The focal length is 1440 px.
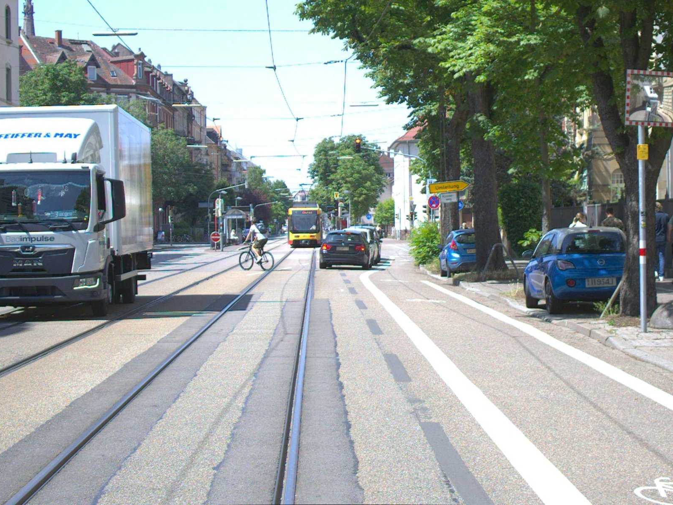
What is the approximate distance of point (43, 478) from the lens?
8.68 m

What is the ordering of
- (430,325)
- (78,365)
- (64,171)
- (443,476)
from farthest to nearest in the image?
(64,171) → (430,325) → (78,365) → (443,476)

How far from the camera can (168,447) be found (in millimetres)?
9557

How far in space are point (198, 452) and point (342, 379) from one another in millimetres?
4488

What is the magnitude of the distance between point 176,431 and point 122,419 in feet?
2.79

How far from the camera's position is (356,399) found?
484 inches

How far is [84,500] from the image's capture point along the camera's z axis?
7846 mm

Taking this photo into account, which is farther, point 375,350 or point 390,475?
point 375,350

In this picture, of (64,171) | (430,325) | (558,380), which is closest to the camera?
(558,380)

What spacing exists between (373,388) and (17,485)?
17.2 ft

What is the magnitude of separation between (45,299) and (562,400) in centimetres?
1349

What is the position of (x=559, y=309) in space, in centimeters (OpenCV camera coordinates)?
(385, 97, 2491)

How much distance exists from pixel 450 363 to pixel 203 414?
16.1ft

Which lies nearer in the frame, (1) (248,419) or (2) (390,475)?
(2) (390,475)

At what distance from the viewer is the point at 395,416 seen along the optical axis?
11236 millimetres

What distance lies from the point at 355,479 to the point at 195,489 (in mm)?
977

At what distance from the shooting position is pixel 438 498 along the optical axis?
8001 millimetres

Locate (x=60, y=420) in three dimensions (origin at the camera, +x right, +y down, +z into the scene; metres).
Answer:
(-2.11, 1.27, 11.03)

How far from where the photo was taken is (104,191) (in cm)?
2500

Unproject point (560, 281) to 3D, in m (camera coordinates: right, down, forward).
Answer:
(3.81, 0.48, 24.53)

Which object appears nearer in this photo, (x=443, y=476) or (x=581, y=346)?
(x=443, y=476)

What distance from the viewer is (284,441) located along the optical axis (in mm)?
9789

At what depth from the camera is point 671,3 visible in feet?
67.0
